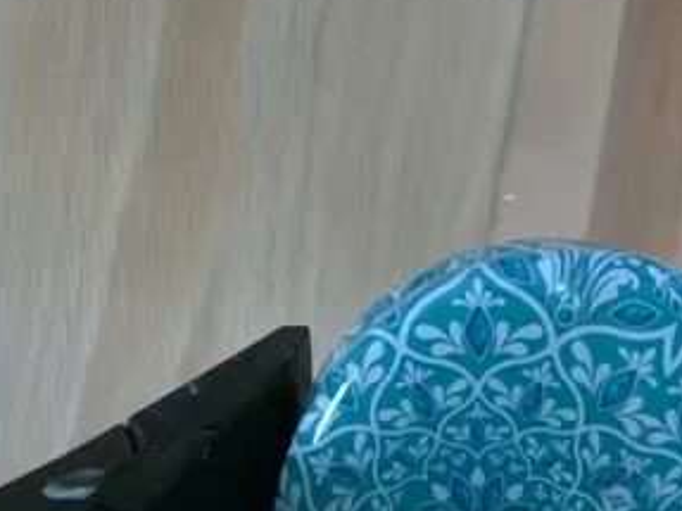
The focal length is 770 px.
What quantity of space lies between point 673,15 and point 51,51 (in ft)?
0.742

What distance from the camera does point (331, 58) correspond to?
285 mm

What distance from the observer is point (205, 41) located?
0.289m

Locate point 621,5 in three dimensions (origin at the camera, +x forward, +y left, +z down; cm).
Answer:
(26.6, -10.2, -9.1)

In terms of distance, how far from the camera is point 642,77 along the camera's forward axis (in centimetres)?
27.1

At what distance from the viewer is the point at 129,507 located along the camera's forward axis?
0.216 feet

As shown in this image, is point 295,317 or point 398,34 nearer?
point 398,34

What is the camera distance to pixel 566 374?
7.4 centimetres

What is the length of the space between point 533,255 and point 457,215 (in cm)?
22.0

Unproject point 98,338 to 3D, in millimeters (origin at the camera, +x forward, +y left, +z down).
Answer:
(325, 94, 33)

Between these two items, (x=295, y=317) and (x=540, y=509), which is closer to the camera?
(x=540, y=509)

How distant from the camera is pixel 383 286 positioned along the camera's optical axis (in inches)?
12.01

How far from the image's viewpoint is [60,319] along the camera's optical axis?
32.5cm

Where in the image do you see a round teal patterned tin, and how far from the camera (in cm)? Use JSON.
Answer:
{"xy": [564, 455], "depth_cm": 7.4}

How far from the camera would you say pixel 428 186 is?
0.293m

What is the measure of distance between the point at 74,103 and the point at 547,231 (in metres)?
0.182

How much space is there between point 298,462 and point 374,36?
22.6 cm

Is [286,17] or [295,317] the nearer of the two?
[286,17]
